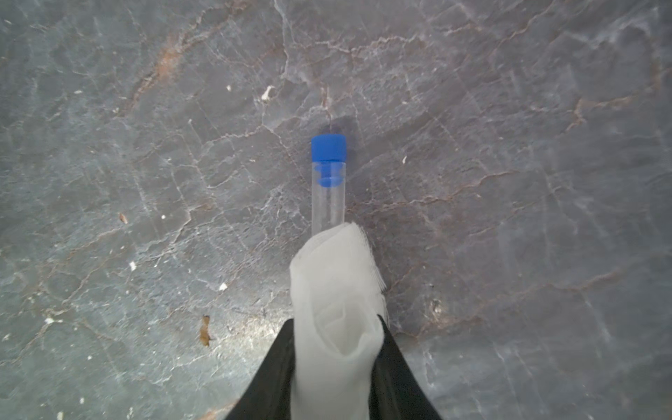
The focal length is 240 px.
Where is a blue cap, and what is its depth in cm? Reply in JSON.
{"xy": [327, 145], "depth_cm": 10.8}
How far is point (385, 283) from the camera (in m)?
0.116
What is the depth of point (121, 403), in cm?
13.7
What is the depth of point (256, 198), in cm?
12.1
